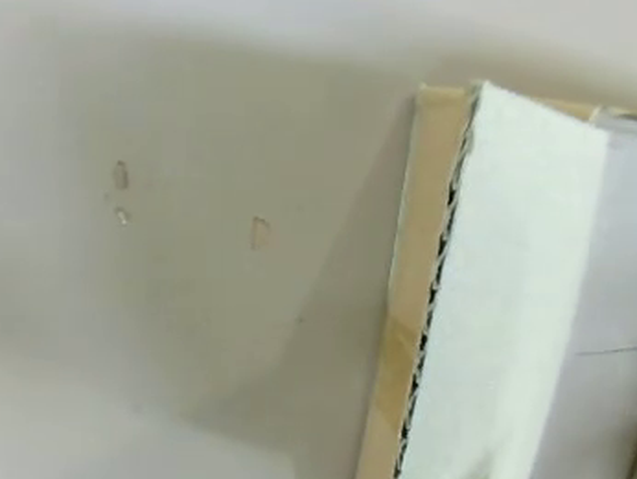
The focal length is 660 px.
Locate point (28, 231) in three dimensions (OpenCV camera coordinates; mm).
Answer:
(-101, -5, 217)

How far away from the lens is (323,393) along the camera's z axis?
0.284m

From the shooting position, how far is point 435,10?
0.866ft

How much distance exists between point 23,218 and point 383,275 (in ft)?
0.487

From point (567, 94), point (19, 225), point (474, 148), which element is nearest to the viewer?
point (474, 148)

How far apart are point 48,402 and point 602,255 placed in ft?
0.917

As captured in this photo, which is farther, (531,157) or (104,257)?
(104,257)

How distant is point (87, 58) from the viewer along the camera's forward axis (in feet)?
0.699

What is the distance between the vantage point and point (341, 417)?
29.2 cm

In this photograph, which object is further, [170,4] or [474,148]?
[170,4]

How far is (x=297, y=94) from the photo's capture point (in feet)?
0.814

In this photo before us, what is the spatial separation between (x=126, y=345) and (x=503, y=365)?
15.2 cm

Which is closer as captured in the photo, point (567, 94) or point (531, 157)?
point (531, 157)

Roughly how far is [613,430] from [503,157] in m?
0.321

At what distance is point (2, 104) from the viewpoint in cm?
20.4

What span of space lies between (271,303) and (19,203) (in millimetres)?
105

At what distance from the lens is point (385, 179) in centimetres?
27.2

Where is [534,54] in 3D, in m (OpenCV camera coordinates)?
(0.100, -0.087, 0.290)

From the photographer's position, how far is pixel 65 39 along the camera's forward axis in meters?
0.209

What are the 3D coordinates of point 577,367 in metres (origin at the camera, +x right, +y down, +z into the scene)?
(0.145, 0.067, 0.348)

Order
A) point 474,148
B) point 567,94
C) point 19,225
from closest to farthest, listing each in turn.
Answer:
point 474,148 → point 19,225 → point 567,94

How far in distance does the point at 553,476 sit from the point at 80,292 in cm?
29.2

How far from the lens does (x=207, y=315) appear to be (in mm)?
254
